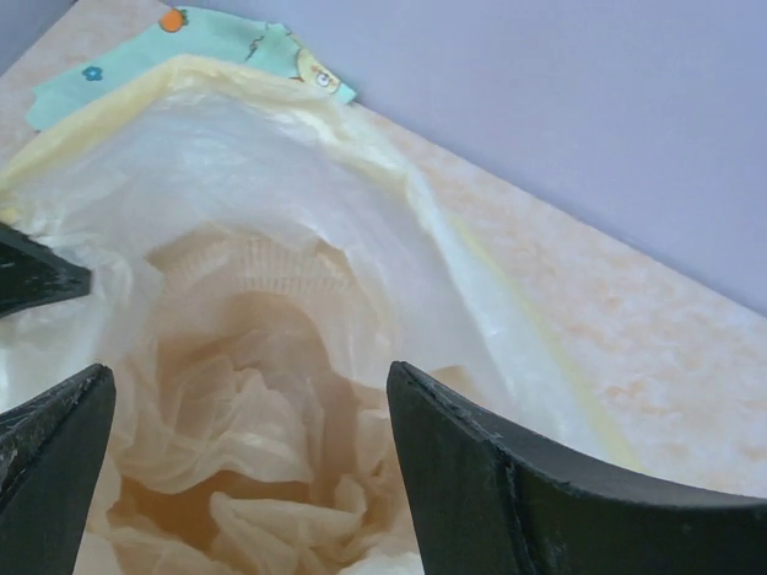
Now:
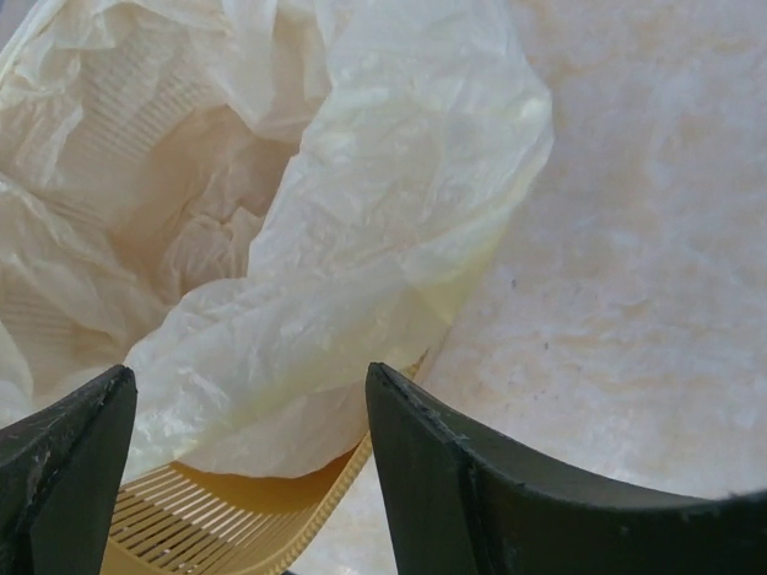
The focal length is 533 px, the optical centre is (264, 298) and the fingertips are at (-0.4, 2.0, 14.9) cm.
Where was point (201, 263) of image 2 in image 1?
[203, 397]
